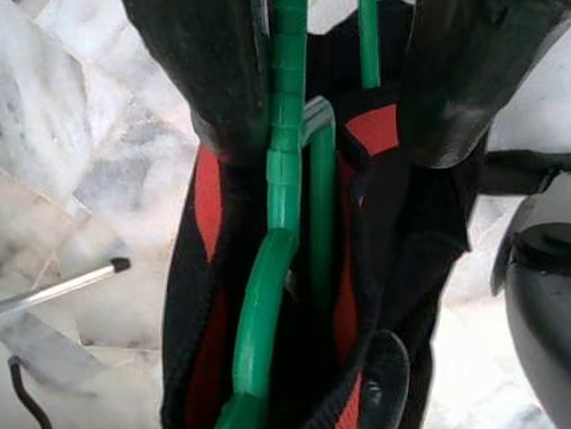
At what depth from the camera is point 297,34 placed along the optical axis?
3.11 inches

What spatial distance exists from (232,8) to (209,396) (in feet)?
0.168

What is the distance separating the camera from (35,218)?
3.469 feet

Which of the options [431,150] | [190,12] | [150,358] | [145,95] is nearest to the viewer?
[190,12]

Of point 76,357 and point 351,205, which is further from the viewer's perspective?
point 76,357

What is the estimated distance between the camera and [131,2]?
6.1 cm

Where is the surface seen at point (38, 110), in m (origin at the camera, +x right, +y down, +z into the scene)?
(-0.443, -0.187, 0.955)

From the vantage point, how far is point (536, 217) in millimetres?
490

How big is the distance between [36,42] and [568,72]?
0.833 meters

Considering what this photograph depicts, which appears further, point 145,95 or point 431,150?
point 145,95

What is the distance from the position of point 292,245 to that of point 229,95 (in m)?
0.024

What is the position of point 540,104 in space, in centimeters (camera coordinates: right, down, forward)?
(35.1, -15.1, 72.2)

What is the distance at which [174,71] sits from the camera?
0.067 meters

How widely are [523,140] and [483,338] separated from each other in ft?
1.141

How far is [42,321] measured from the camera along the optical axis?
1167 millimetres

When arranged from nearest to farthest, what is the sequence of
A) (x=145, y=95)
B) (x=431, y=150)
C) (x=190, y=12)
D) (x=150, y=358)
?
(x=190, y=12) < (x=431, y=150) < (x=145, y=95) < (x=150, y=358)

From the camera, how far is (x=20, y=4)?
34.70 inches

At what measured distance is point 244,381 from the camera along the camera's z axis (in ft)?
0.234

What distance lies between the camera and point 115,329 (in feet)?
3.676

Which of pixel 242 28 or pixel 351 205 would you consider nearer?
pixel 242 28

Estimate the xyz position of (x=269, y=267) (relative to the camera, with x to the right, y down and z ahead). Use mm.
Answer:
(-2, 7, 75)

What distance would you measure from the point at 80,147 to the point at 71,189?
0.299 feet

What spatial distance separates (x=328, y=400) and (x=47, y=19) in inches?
38.09
